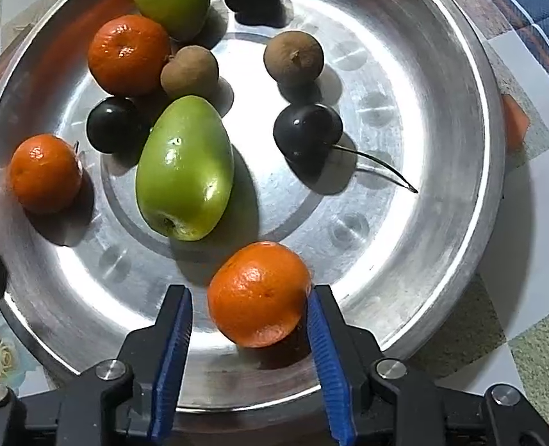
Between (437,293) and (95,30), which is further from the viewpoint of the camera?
(95,30)

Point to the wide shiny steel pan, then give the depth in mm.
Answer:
(441, 63), 142 mm

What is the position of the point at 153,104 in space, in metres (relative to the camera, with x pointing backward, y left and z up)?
(-0.178, 0.059, 0.057)

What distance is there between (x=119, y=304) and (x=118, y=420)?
0.10 m

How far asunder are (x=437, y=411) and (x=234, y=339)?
76mm

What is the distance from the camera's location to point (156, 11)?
0.529ft

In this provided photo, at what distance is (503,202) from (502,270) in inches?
1.11

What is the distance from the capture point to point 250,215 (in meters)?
0.16

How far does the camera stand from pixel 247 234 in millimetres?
160

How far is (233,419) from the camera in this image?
114 millimetres

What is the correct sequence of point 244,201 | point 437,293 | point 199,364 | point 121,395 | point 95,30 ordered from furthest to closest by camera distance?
point 95,30
point 244,201
point 199,364
point 437,293
point 121,395

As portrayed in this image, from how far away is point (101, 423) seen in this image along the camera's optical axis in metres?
0.06

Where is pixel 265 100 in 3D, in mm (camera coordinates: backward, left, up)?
(-171, 4, 55)

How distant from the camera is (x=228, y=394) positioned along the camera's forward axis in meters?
0.12

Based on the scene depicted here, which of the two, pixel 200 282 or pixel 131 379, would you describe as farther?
pixel 200 282

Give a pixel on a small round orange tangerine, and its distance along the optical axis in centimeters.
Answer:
(259, 292), 12.1 centimeters

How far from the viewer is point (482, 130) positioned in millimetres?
122

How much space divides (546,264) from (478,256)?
0.06m

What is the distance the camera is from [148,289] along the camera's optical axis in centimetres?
16.0
